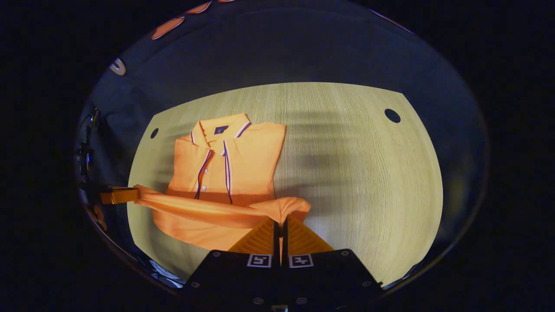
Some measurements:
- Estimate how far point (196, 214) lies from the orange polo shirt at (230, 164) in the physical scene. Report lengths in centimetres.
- 14.1 cm.
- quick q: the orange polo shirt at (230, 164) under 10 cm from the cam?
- No.
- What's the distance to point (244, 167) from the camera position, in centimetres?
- 27.4 cm.
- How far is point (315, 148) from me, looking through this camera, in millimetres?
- 274 mm.
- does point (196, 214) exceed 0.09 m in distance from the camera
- Yes.
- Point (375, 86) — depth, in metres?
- 0.325 m.
